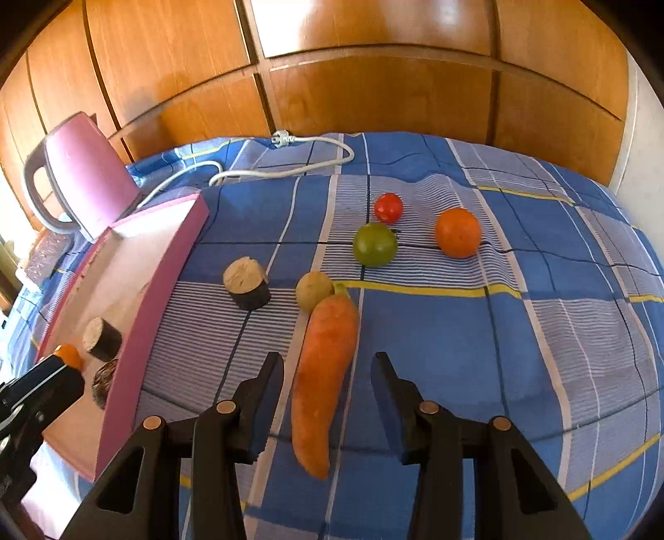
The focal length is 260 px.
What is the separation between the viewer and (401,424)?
70mm

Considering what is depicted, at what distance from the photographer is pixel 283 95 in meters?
0.333

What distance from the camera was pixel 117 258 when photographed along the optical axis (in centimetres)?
25.7

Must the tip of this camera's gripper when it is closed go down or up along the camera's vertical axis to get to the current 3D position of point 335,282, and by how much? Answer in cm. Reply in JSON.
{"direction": "up", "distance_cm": 4.2}

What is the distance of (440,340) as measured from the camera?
0.476 ft

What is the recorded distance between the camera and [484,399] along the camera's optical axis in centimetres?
11.6

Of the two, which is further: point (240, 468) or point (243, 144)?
point (243, 144)

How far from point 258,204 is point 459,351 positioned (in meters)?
0.238

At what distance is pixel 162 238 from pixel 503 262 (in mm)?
356

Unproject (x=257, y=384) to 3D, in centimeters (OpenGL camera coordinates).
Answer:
(-2.6, -3.5, -8.9)

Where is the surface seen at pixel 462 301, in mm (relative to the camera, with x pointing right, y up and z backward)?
(95, -8, -159)

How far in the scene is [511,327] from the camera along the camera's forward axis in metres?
0.140

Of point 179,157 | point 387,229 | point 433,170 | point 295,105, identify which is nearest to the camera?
point 387,229

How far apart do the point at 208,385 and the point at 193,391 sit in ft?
0.041

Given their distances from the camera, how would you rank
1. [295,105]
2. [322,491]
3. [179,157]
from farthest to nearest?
[179,157], [295,105], [322,491]

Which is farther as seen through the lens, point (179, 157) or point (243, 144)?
point (179, 157)

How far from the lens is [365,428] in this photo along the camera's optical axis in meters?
0.119

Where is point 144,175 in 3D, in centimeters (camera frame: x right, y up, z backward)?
(-42.0, 26.4, -43.6)

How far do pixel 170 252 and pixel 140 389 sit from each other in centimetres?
12.1

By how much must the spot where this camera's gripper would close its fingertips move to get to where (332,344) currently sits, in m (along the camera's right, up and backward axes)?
(0.002, 0.008, -0.001)

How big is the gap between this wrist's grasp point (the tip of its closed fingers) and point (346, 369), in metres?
0.011

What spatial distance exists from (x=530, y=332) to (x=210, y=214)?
33.5cm

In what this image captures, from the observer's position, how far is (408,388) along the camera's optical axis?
3.39 inches

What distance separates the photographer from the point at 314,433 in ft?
0.360

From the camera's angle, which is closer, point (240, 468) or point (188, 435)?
point (188, 435)

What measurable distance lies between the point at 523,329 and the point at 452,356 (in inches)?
2.43

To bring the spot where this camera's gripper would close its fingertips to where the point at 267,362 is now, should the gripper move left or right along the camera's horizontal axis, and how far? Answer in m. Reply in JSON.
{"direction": "left", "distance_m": 0.027}
